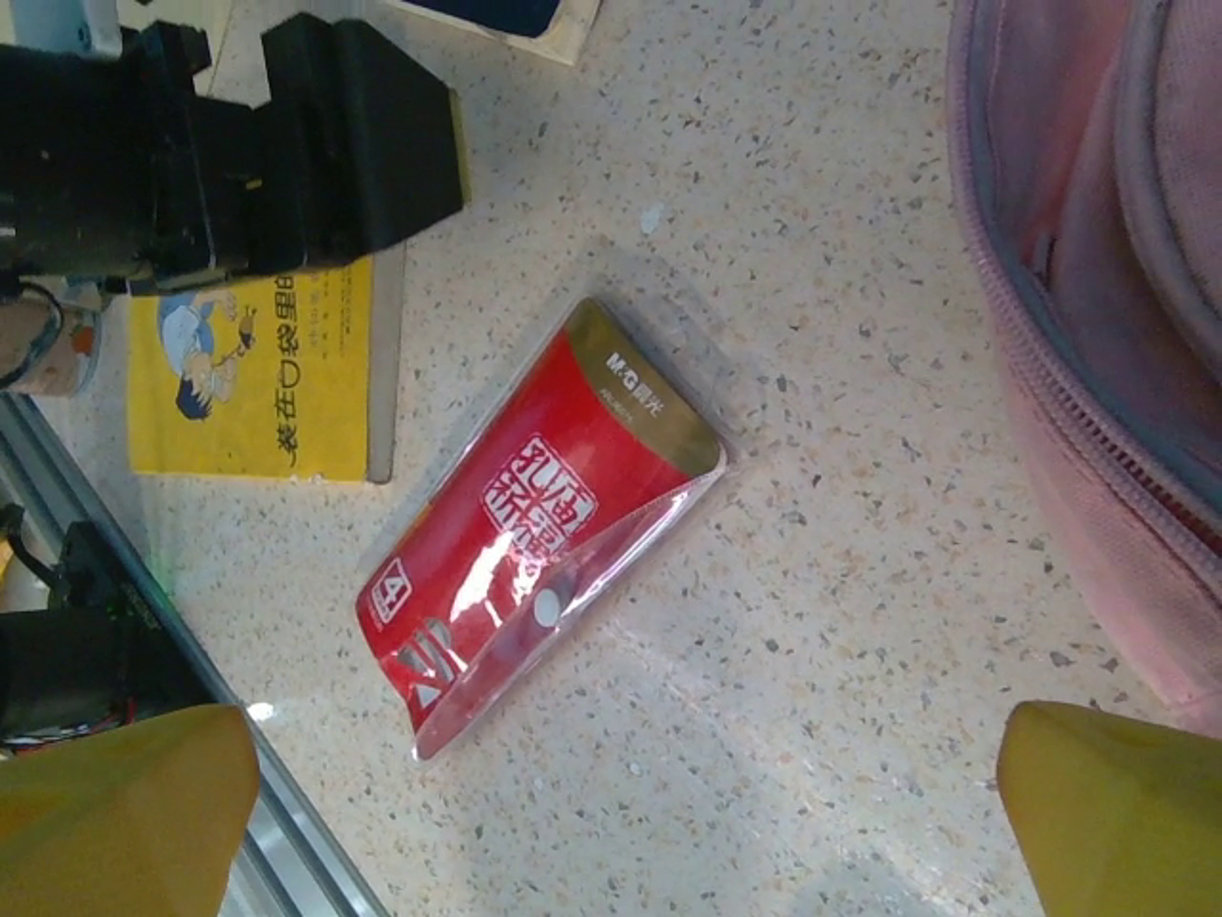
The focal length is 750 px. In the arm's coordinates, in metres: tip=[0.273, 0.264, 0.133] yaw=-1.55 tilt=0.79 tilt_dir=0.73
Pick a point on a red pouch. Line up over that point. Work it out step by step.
Red pouch: pixel (535, 526)
Where the gripper would land: (883, 641)
Error right in the image ≈ -0.109 m
Error up in the image ≈ 0.033 m
Image right, in the arm's axes = (cos(yaw), sin(yaw)) = (cos(-1.55), sin(-1.55)) = (0.021, -1.000)
Image up, in the arm's axes = (-sin(yaw), cos(yaw)) = (1.000, 0.021)
Move = error right * image right + error up * image up = -0.109 * (0.021, -1.000) + 0.033 * (1.000, 0.021) = (0.031, 0.110) m
New position = tip + move = (0.273, 0.264) + (0.031, 0.110) = (0.304, 0.374) m
Length of the move = sqrt(0.031^2 + 0.110^2) = 0.114 m
Lined up already (within 0.02 m)? 0.114 >= 0.02, so no
